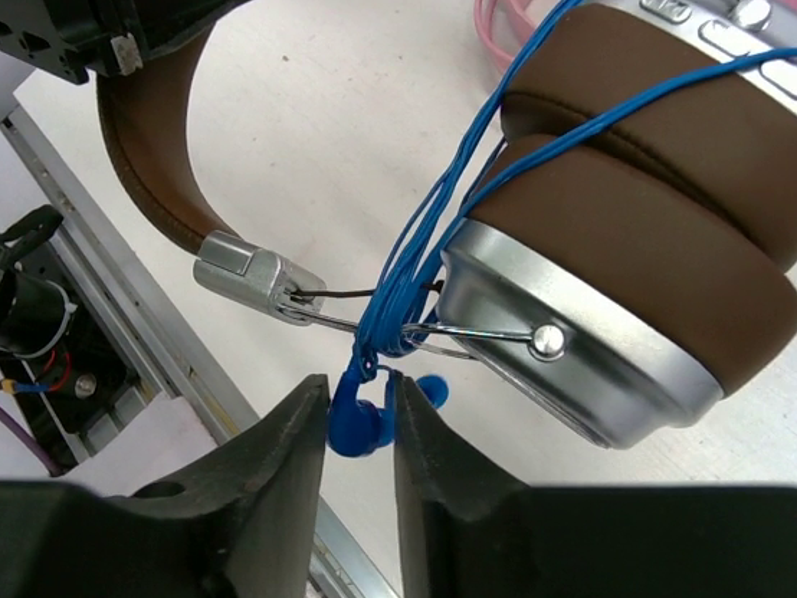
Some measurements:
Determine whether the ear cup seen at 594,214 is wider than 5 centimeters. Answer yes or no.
no
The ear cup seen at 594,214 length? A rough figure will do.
Based on the photo, the length of the ear cup seen at 594,214 is estimated at 6 centimeters.
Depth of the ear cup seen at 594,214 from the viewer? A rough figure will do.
Relative to the camera, the ear cup seen at 594,214 sits at a depth of 11 centimeters.
